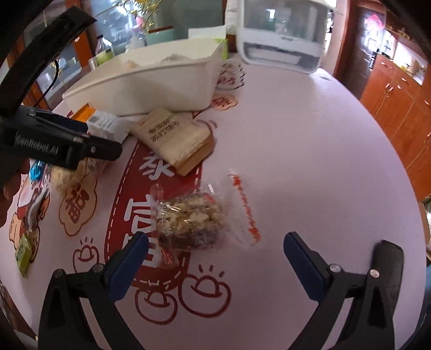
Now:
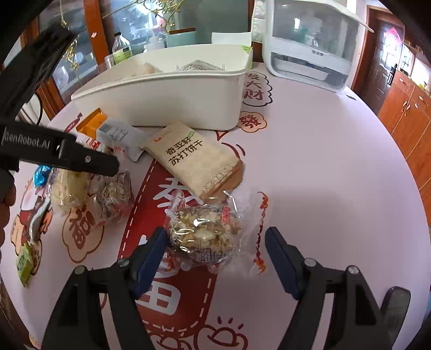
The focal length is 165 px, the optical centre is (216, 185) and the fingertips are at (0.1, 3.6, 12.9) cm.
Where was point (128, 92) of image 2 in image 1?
[112, 86]
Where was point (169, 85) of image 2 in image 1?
[148, 77]
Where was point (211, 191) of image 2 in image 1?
[183, 160]
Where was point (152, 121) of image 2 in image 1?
[135, 109]
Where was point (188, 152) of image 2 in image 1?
[167, 131]
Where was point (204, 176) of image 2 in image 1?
[178, 148]
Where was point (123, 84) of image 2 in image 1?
[109, 79]
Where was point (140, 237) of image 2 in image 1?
[128, 200]
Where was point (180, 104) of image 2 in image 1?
[159, 92]
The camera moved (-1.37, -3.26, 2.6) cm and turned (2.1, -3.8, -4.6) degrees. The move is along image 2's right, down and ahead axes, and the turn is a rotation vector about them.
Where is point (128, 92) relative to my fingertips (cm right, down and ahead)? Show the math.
Same point in image 1: (112, 86)
Lens distortion: too large to triangulate
Depth ≈ 17.1 cm
Right of the camera ≈ -11.7 cm
Down from the camera ≈ -12.3 cm
From the fingertips = (right, down, depth) − fingertips = (-11.7, -12.3, 17.1) − (0.1, 3.6, 12.9) = (-11.8, -15.9, 4.2) cm
Would the fingertips close on that exact spot? no
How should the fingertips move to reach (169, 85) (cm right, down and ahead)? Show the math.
Same point in image 1: (148, 77)
Lens distortion: too large to triangulate
Depth ≈ 15.8 cm
Right of the camera ≈ -5.4 cm
Down from the camera ≈ -11.4 cm
From the fingertips = (right, down, depth) − fingertips = (-5.4, -11.4, 15.8) − (0.1, 3.6, 12.9) = (-5.5, -15.0, 2.9) cm
Would the fingertips close on that exact spot? no
